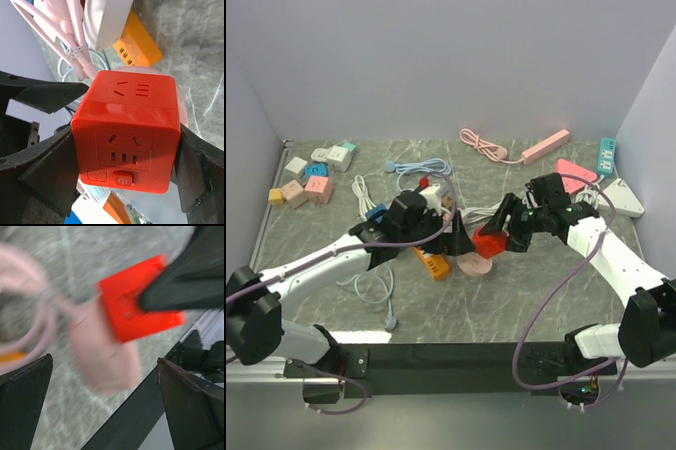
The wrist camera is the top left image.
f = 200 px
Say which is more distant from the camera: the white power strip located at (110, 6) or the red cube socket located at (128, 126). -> the white power strip
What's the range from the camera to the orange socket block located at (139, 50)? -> approximately 28.7cm
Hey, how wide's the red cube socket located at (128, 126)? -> approximately 5.7cm
